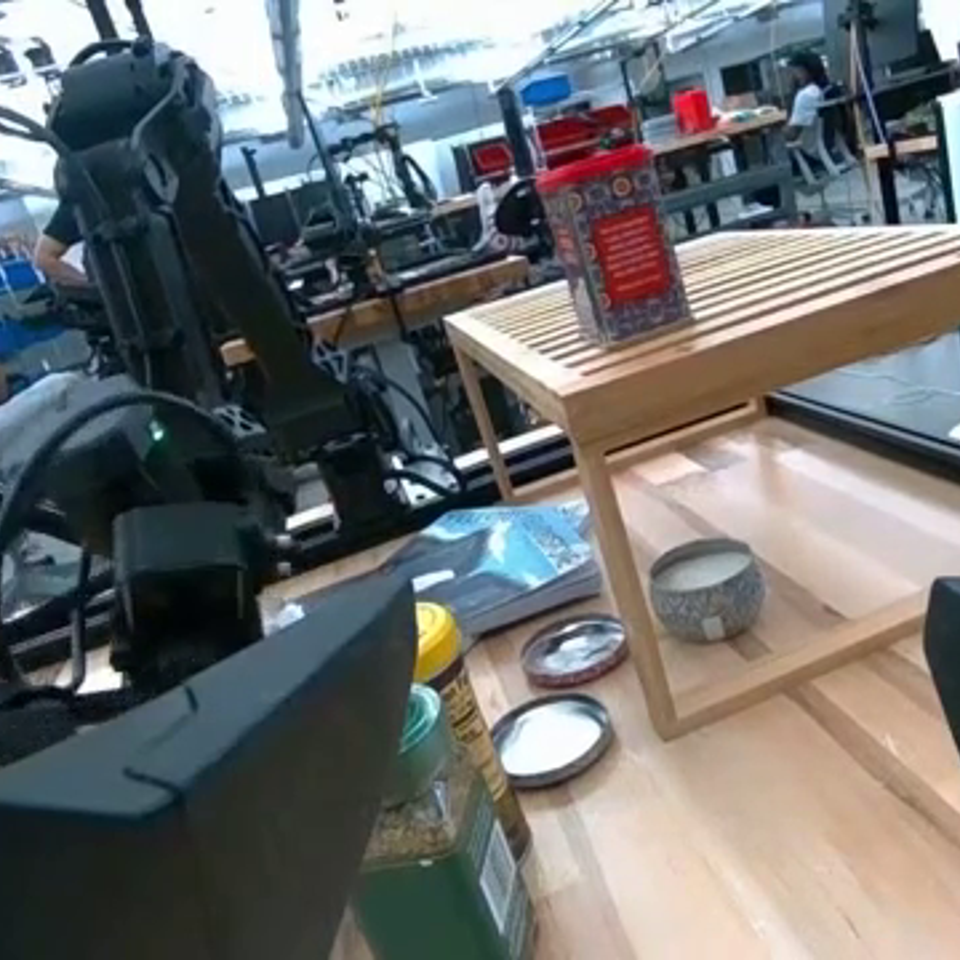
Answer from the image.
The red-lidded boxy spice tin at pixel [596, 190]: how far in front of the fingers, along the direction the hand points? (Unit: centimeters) about 29.9 centimeters
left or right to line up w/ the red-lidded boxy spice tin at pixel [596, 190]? left
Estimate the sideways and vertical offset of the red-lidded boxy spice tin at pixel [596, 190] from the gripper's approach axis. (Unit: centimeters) left: 1.1 centimeters, up: 4.1 centimeters
